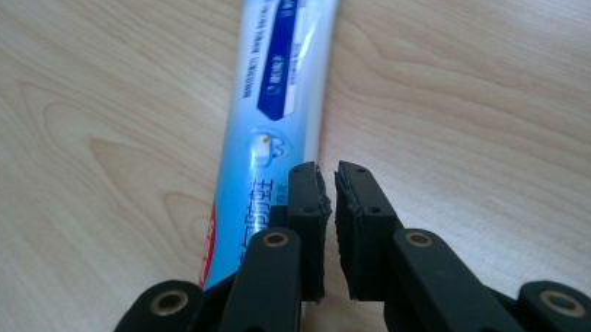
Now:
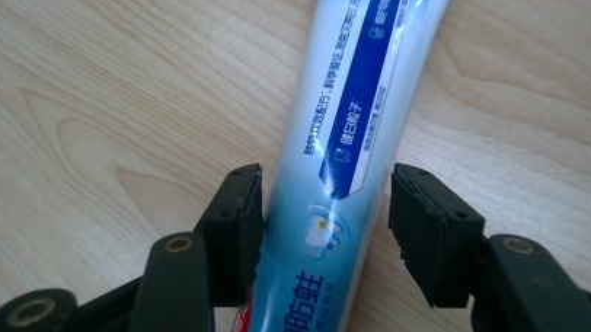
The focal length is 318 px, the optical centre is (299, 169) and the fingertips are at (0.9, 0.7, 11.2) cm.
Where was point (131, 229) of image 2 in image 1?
[95, 189]
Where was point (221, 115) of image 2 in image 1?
[186, 94]
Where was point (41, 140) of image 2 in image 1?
[28, 120]
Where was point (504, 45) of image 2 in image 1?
[416, 37]
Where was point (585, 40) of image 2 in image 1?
[476, 32]
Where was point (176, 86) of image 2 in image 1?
[152, 75]
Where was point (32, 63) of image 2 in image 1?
[33, 61]
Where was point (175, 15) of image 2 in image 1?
[158, 24]
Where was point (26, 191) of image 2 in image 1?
[5, 162]
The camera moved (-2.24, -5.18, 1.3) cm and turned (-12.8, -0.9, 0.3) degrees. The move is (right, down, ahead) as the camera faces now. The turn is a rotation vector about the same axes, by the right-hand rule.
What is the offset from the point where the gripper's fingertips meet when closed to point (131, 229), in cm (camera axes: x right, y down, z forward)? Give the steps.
In image 1: (95, 189)
Lens distortion: small
With the camera's turn undone = (95, 189) rotated by (12.8, 0.9, -0.3) degrees = (100, 119)
Parallax in y = 119 - 229 = -110 px
Pixels from centre = 119 - 169 = -50 px
Depth = (focal length * move down - pixels from centre * move ahead) / parallax = (318 * (-5.18) - (-50) * 1.3) / (-110) = (-1647.24 - (-65)) / (-110) = -1582.24 / (-110) = 14.4 cm
Right of the camera = (x - centre x) * depth / focal length = (131 - 299) * 14.4 / 318 = -7.6 cm
Down from the camera = (y - centre y) * depth / focal length = (229 - 169) * 14.4 / 318 = 2.7 cm
Offset = (right, down, depth) - fingertips = (-7.6, 2.7, 14.4) - (0.9, 0.7, 11.2) = (-8.5, 2.0, 3.2) cm
Between the fingers? no
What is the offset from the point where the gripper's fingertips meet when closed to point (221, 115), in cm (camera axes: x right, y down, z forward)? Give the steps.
In image 1: (186, 94)
Lens distortion: small
With the camera's turn undone = (186, 94) rotated by (12.8, 0.9, -0.3) degrees = (182, 15)
Parallax in y = 15 - 115 = -100 px
Pixels from centre = 15 - 169 = -154 px
Depth = (focal length * move down - pixels from centre * move ahead) / parallax = (318 * (-5.18) - (-154) * 1.3) / (-100) = (-1647.24 - (-200.2)) / (-100) = -1447.04 / (-100) = 14.5 cm
Right of the camera = (x - centre x) * depth / focal length = (221 - 299) * 14.5 / 318 = -3.6 cm
Down from the camera = (y - centre y) * depth / focal length = (115 - 169) * 14.5 / 318 = -2.5 cm
Offset = (right, down, depth) - fingertips = (-3.6, -2.5, 14.5) - (0.9, 0.7, 11.2) = (-4.5, -3.2, 3.3) cm
Between the fingers? no
